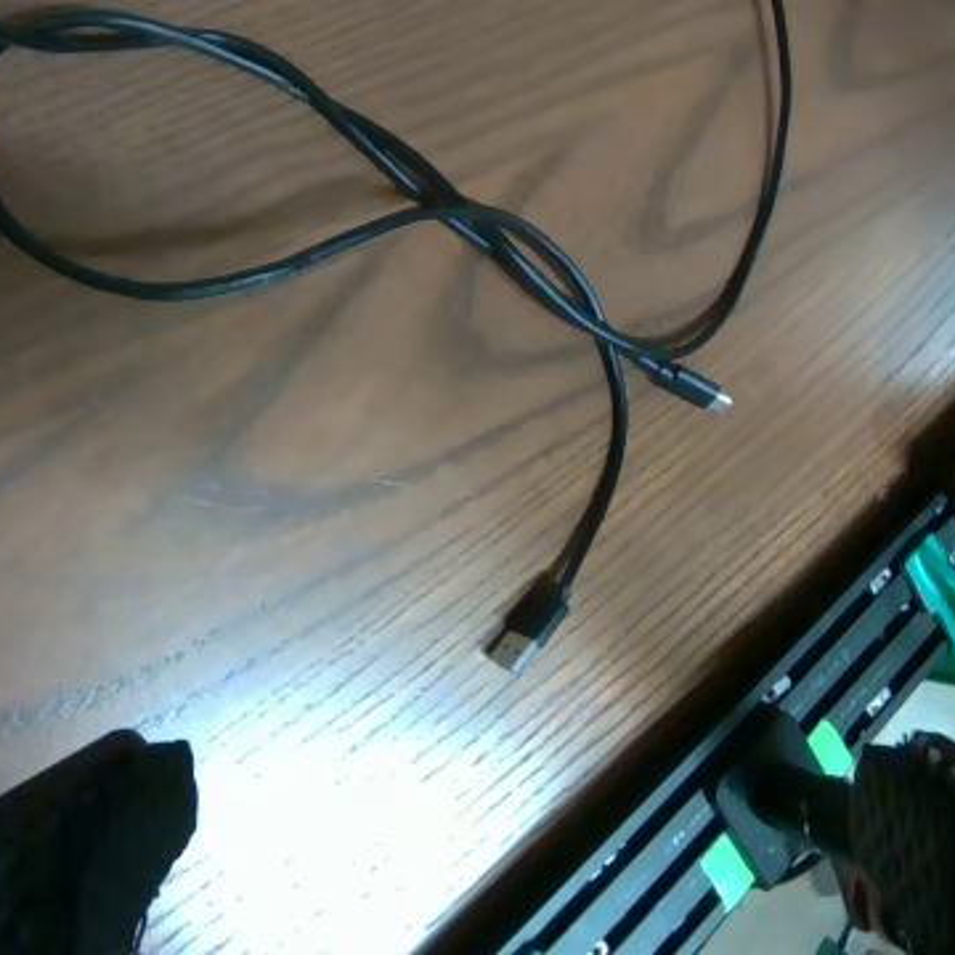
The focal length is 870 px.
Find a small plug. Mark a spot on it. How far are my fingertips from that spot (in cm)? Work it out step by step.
Where the fingertips would meet: at (520, 783), depth ≈ 9.5 cm
Small plug: at (537, 611), depth ≈ 30.4 cm
Ahead = object depth − fingertip depth = 30.4 − 9.5 = 20.9 cm
Right of the fingertips ≈ 0.4 cm
Down from the fingertips ≈ 1.3 cm
Total distance = √(ahead² + right² + down²) = √(20.9² + 0.4² + 1.3²) = 20.9 cm
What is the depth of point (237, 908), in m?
0.256
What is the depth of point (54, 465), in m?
0.239
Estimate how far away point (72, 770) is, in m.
0.081
